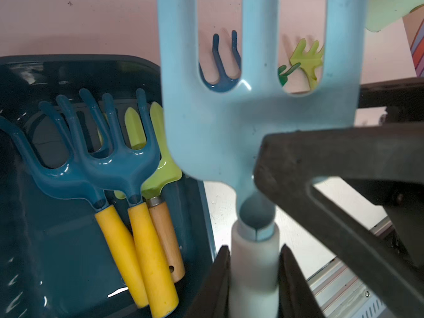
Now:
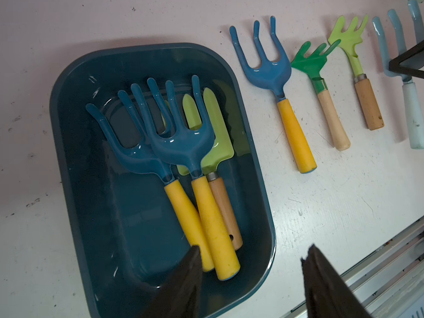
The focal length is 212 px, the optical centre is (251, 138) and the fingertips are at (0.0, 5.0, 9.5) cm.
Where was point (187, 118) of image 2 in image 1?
[129, 135]
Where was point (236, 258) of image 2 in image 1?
[175, 293]
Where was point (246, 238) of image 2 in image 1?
[190, 264]
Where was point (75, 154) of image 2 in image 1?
out of view
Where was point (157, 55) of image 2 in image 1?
[93, 64]
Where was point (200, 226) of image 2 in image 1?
[136, 259]
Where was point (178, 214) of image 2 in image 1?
[111, 245]
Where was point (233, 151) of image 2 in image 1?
[181, 172]
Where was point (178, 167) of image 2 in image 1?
[114, 191]
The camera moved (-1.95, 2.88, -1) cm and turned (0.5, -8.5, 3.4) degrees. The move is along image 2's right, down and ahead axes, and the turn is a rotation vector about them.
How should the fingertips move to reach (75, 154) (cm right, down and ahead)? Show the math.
Same point in image 1: out of view, so can't triangulate
Depth ≈ 19.3 cm
Right of the camera = (x - centre x) × depth / focal length = (75 - 251) × 19.3 / 212 = -16.0 cm
Down from the camera = (y - centre y) × depth / focal length = (154 - 138) × 19.3 / 212 = 1.5 cm
From the fingertips = (right, down, depth) - fingertips = (-16.0, 1.5, 19.3) - (0.0, 5.0, 9.5) = (-16.0, -3.5, 9.8) cm
Would closing now pinch that exact spot? no
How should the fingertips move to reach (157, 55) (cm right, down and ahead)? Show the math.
Same point in image 1: (93, 64)
Lens distortion: small
With the camera's turn undone = (93, 64) rotated by (-0.5, 8.5, -3.4) degrees = (134, 80)
Shift in y = 80 - 55 = 25 px
Pixels from centre = 80 - 138 = -58 px
Depth = (focal length × move down - pixels from centre × move ahead) / shift = (212 × 2.88 - (-58) × (-1)) / 25 = (610.56 - 58) / 25 = 552.56 / 25 = 22.1 cm
Right of the camera ≈ -9.8 cm
Down from the camera ≈ -8.1 cm
From the fingertips = (right, down, depth) - fingertips = (-9.8, -8.1, 22.1) - (0.0, 5.0, 9.5) = (-9.8, -13.1, 12.6) cm
Would closing now pinch that exact spot? no
